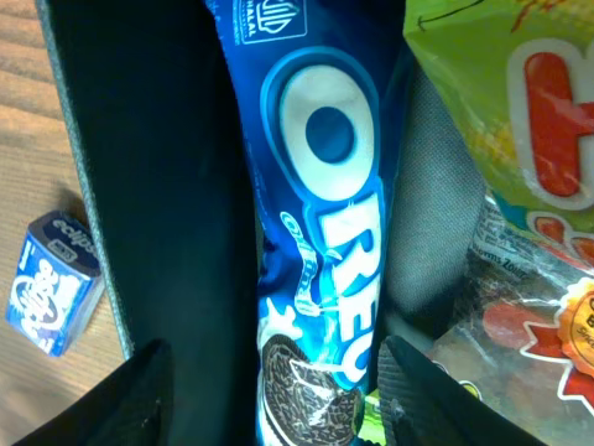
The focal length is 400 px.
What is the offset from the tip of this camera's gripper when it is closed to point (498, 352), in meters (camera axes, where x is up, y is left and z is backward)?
(0.003, -0.055, -0.005)

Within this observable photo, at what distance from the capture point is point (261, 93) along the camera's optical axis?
8.1 centimetres

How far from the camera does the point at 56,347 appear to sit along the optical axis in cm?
20.1

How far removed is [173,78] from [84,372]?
0.214 m

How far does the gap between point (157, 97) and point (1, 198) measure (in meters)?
0.152

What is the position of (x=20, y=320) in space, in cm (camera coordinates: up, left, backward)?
(-5.1, 14.4, -19.8)

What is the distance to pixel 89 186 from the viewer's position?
84 millimetres

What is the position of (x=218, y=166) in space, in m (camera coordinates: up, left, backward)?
(0.018, 0.026, -0.128)

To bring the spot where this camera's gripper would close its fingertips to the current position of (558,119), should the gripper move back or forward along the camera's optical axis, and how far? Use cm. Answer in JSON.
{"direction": "back", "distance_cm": 3.7}

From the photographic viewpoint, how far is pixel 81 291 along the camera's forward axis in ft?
0.575

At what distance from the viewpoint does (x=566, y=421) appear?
9.4cm

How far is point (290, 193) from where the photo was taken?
0.089 m

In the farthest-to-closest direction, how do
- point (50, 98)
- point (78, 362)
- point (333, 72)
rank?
point (78, 362), point (50, 98), point (333, 72)

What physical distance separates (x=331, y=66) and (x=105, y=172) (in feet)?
0.177

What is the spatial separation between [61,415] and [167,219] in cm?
5.7

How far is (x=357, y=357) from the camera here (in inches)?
4.07

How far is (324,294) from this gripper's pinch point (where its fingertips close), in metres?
0.022

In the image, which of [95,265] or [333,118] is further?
[95,265]

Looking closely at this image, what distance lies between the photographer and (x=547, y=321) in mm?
94

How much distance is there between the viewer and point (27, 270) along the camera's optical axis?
0.178 meters

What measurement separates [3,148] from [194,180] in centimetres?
12.8

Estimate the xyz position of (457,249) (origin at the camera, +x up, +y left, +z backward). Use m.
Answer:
(-0.007, -0.043, -0.112)

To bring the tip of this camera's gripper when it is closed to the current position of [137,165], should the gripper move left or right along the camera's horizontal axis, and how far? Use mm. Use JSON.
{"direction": "left", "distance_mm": 33}

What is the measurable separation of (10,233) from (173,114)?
0.526 ft

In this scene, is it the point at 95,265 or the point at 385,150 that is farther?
the point at 95,265

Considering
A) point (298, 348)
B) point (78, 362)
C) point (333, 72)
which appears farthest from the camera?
point (78, 362)
